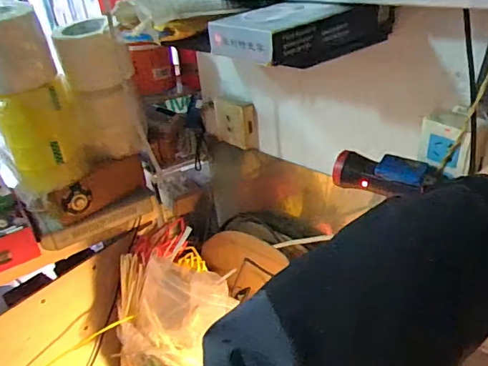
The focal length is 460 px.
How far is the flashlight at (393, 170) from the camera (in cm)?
53.2
